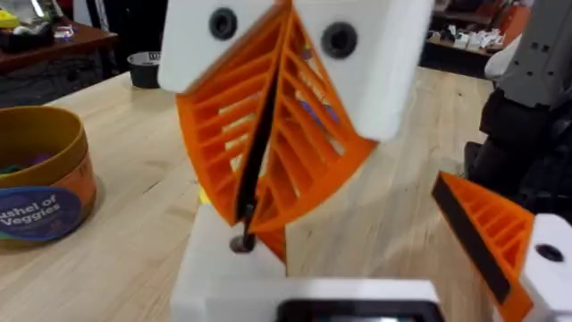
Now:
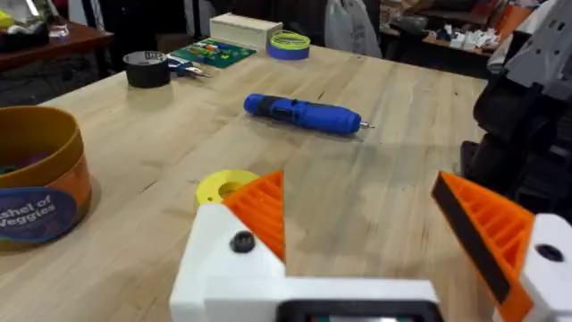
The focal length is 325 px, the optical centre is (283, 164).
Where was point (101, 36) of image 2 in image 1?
[105, 36]
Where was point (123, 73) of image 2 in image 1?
[127, 74]
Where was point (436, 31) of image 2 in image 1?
[440, 32]
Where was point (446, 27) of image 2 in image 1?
[450, 27]
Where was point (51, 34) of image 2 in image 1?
[56, 35]
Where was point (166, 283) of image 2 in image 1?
[169, 283]
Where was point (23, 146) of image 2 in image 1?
[29, 146]
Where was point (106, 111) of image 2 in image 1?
[111, 111]
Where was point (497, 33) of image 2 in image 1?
[501, 34]
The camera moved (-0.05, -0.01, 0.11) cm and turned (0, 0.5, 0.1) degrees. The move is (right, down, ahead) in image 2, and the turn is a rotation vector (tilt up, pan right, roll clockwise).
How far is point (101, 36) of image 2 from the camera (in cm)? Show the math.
In image 1: (105, 36)
Lens distortion: small
Without the rotation = (105, 36) rotated by (0, -0.5, -0.1) degrees = (101, 36)
Parallax in x = 101 - 101 = 0 px, too small to triangulate
Depth by eye: about 147.3 cm
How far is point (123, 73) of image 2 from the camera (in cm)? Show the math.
In image 1: (127, 74)
Lens distortion: small
Without the rotation = (127, 74) rotated by (0, -0.5, -0.1) degrees = (123, 74)
Parallax in y = 74 - 73 = 1 px, too small to triangulate
Depth by eye: about 71.0 cm
